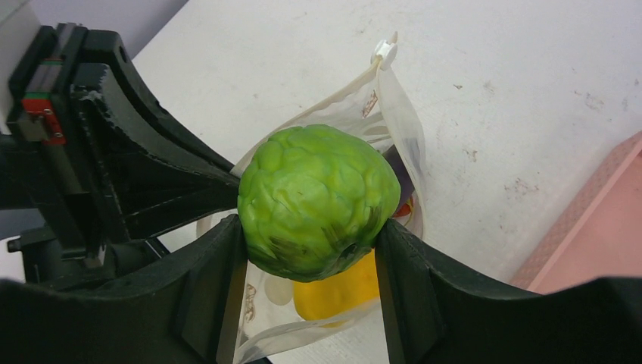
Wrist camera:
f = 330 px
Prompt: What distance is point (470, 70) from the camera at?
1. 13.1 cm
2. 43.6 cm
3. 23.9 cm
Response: 2.

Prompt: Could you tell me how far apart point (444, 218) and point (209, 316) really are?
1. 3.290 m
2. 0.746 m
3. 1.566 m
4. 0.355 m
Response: 4.

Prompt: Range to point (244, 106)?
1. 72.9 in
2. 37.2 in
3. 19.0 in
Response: 3.

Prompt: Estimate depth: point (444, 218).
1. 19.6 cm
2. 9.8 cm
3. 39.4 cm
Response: 3.

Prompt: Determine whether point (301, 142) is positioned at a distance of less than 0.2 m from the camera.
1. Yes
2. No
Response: 1.

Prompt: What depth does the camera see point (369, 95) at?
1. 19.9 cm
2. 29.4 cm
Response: 1.

